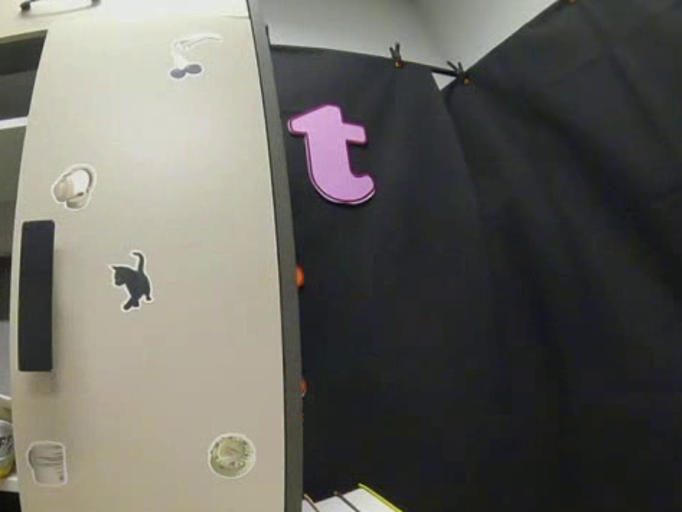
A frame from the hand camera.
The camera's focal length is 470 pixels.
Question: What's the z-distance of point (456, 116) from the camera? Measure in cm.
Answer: 122.1 cm

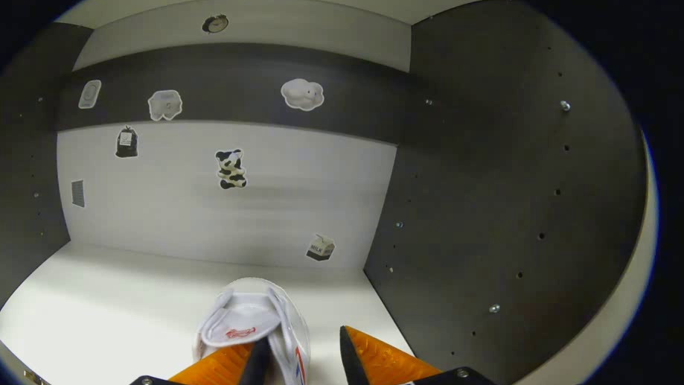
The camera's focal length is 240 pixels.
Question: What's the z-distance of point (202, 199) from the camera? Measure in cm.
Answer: 26.2 cm

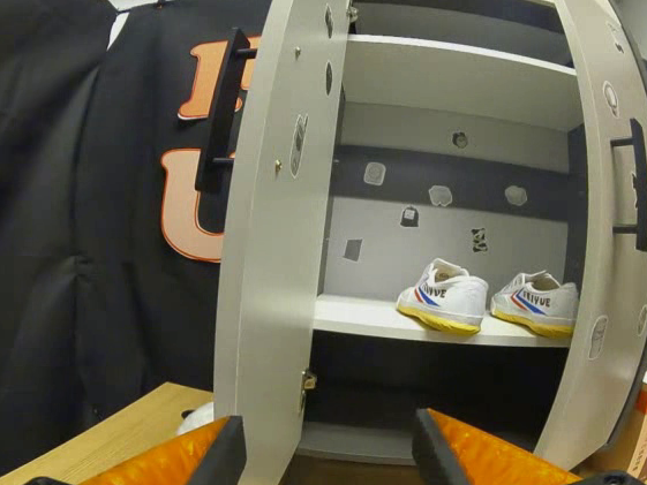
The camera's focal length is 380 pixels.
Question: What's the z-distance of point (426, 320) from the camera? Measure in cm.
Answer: 45.2 cm

